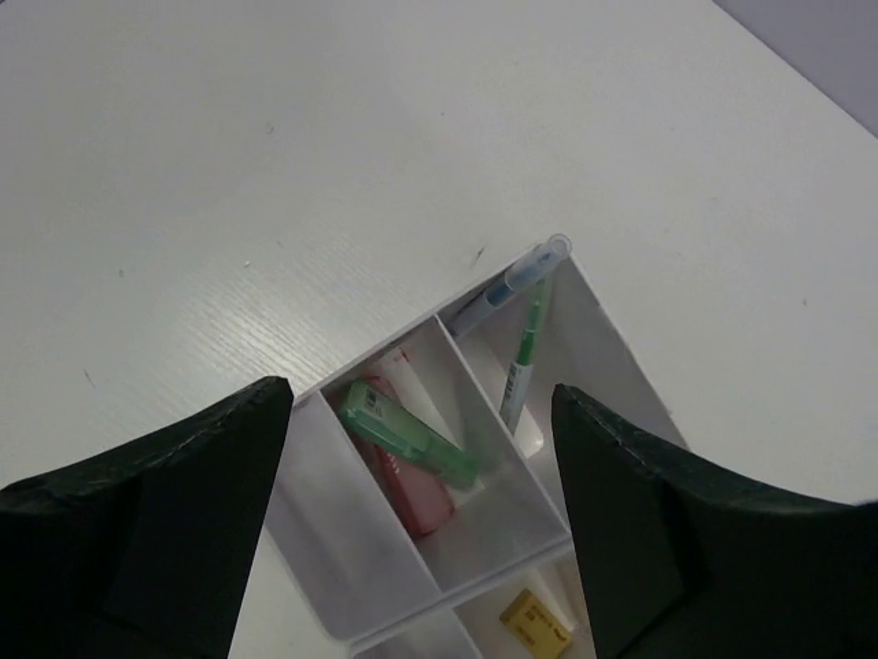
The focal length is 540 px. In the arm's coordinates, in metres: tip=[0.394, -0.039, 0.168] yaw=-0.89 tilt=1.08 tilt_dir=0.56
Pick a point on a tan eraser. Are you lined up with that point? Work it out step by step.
Tan eraser: at (535, 626)
Spot straight below the gripper: (381, 410)
Error right in the picture ≈ 0.088 m
Error up in the picture ≈ -0.110 m
Picture right, in the arm's axes = (cos(yaw), sin(yaw)) = (cos(-0.89), sin(-0.89)) = (0.629, -0.777)
Picture up, in the arm's axes = (-sin(yaw), cos(yaw)) = (0.777, 0.629)
Move = error right × picture right + error up × picture up = 0.088 × (0.629, -0.777) + (-0.110) × (0.777, 0.629) = (-0.030, -0.138) m
New position = tip + move = (0.394, -0.039) + (-0.030, -0.138) = (0.364, -0.177) m
Distance to move = √((-0.030)² + (-0.138)²) = 0.141 m
Lined up (within 0.02 m)? 0.141 ≥ 0.02, so no
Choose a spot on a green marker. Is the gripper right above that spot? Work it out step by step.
Green marker: at (412, 437)
Spot straight below the gripper: (381, 410)
Error right in the picture ≈ 0.016 m
Error up in the picture ≈ -0.012 m
Picture right, in the arm's axes = (cos(yaw), sin(yaw)) = (cos(-0.89), sin(-0.89)) = (0.629, -0.777)
Picture up, in the arm's axes = (-sin(yaw), cos(yaw)) = (0.777, 0.629)
Move = error right × picture right + error up × picture up = 0.016 × (0.629, -0.777) + (-0.012) × (0.777, 0.629) = (0.001, -0.020) m
New position = tip + move = (0.394, -0.039) + (0.001, -0.020) = (0.395, -0.059) m
Distance to move = √(0.001² + (-0.020)²) = 0.02002 m
Lined up (within 0.02 m)? 0.02002 ≥ 0.02, so no
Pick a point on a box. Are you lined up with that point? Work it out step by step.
Box: at (611, 343)
Spot straight below the gripper: (381, 410)
Error right in the picture ≈ 0.073 m
Error up in the picture ≈ 0.020 m
Picture right, in the arm's axes = (cos(yaw), sin(yaw)) = (cos(-0.89), sin(-0.89)) = (0.629, -0.777)
Picture up, in the arm's axes = (-sin(yaw), cos(yaw)) = (0.777, 0.629)
Move = error right × picture right + error up × picture up = 0.073 × (0.629, -0.777) + 0.020 × (0.777, 0.629) = (0.061, -0.044) m
New position = tip + move = (0.394, -0.039) + (0.061, -0.044) = (0.455, -0.083) m
Distance to move = √(0.061² + (-0.044)²) = 0.075 m
Lined up (within 0.02 m)? 0.075 ≥ 0.02, so no
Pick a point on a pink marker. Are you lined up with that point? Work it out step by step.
Pink marker: at (419, 497)
Spot straight below the gripper: (381, 410)
Error right in the picture ≈ 0.025 m
Error up in the picture ≈ -0.042 m
Picture right, in the arm's axes = (cos(yaw), sin(yaw)) = (cos(-0.89), sin(-0.89)) = (0.629, -0.777)
Picture up, in the arm's axes = (-sin(yaw), cos(yaw)) = (0.777, 0.629)
Move = error right × picture right + error up × picture up = 0.025 × (0.629, -0.777) + (-0.042) × (0.777, 0.629) = (-0.017, -0.046) m
New position = tip + move = (0.394, -0.039) + (-0.017, -0.046) = (0.377, -0.085) m
Distance to move = √((-0.017)² + (-0.046)²) = 0.049 m
Lined up (within 0.02 m)? 0.049 ≥ 0.02, so no
